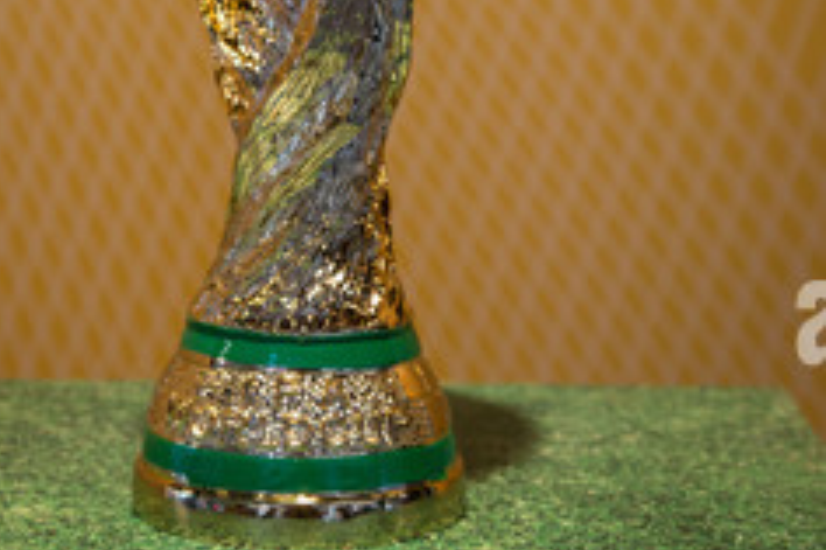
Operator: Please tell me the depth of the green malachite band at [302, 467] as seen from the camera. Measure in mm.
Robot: 864
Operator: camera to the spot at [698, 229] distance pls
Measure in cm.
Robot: 118.5
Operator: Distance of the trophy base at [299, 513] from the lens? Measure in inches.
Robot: 33.9
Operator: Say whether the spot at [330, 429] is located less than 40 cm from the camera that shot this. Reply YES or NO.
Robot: NO
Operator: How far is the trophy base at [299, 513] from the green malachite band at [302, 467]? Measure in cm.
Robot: 1.5
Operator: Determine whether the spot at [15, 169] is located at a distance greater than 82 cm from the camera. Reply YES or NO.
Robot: YES
